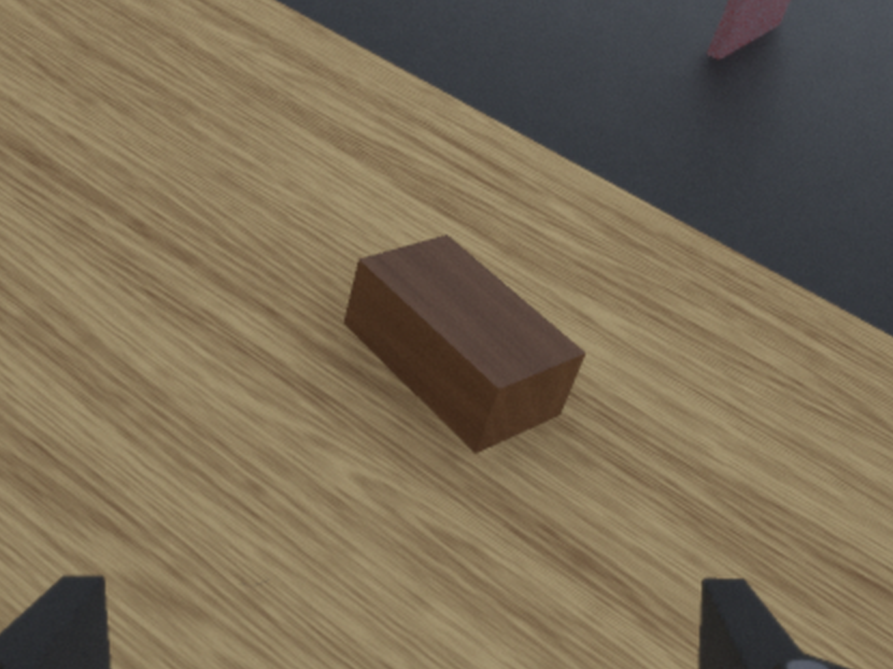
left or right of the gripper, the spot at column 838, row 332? Right.
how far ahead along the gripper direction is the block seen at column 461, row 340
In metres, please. Roughly 0.150 metres.
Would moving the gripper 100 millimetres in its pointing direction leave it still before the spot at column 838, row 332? Yes.
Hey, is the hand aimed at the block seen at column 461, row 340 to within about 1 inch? Yes.
